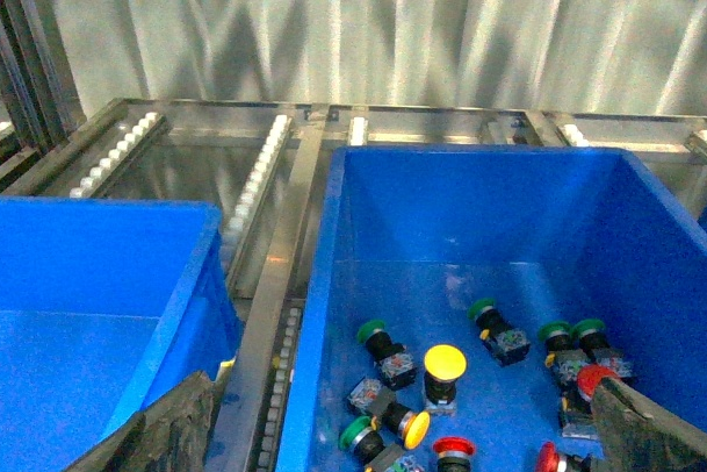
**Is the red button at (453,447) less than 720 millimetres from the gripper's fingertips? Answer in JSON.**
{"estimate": true}

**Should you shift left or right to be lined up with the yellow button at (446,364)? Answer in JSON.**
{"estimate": "right"}

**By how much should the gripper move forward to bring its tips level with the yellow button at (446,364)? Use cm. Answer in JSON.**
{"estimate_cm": 28.2}

